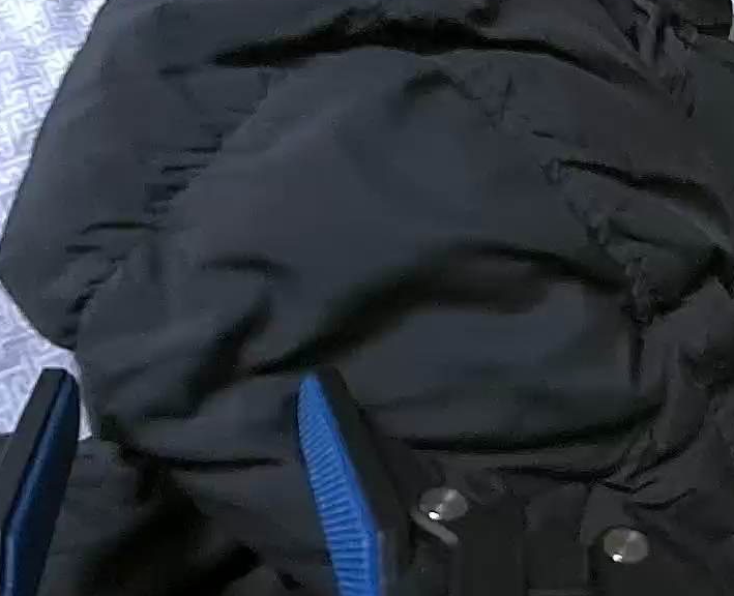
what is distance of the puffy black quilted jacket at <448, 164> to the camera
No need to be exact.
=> approximately 14cm
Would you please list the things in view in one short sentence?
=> I can see a puffy black garment, a patterned pale surface, two shiny round metal pieces and two gripper fingers with blue on them.
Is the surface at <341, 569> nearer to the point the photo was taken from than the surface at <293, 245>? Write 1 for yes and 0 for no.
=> 1
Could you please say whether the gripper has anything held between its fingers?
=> Nothing is gripped between them
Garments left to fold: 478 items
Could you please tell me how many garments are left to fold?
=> 478 items
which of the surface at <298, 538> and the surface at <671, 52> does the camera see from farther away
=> the surface at <671, 52>
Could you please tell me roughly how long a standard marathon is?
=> About 42.2 kilometres
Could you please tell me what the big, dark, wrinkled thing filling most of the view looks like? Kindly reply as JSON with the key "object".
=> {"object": "puffy black garment"}
